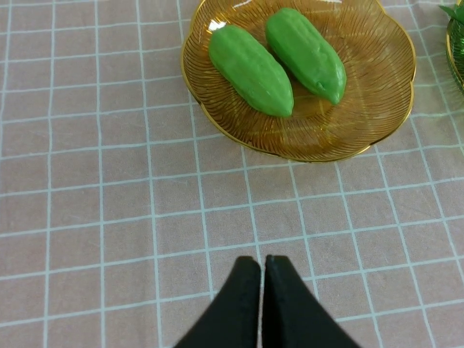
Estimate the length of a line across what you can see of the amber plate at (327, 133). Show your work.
Actual span ~ 23.8 cm
Opposite edges: (185, 81), (413, 81)
Span in the image = 413 - 185 = 228 px
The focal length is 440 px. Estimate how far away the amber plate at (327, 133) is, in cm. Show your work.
Distance from the camera = focal length * actual span / span in the image = 440 * 23.8 / 228 = 45.9 cm
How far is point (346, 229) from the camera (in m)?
0.425
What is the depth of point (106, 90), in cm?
46.7
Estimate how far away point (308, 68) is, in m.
0.448
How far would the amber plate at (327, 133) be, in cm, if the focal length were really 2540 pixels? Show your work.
Distance from the camera = focal length * actual span / span in the image = 2540 * 23.8 / 228 = 265.1 cm
